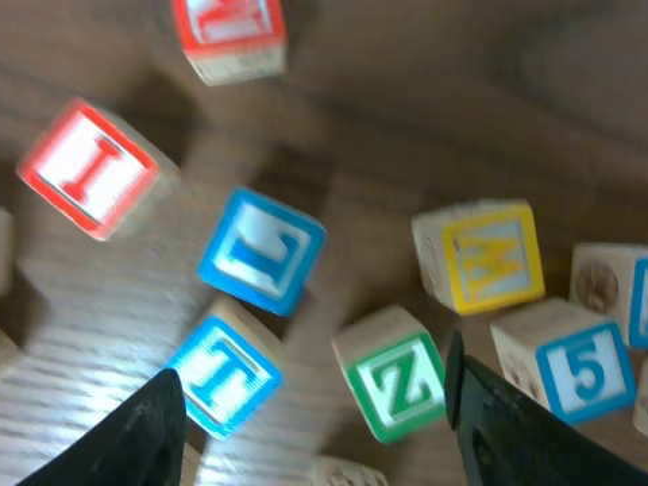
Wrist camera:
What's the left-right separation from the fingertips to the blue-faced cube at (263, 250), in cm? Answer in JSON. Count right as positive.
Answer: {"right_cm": -1.3}
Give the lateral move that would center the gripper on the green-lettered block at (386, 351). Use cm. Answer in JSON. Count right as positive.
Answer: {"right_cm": 2.6}
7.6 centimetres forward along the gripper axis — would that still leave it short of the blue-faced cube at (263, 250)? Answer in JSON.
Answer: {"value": false}
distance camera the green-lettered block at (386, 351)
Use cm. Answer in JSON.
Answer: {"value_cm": 14.0}
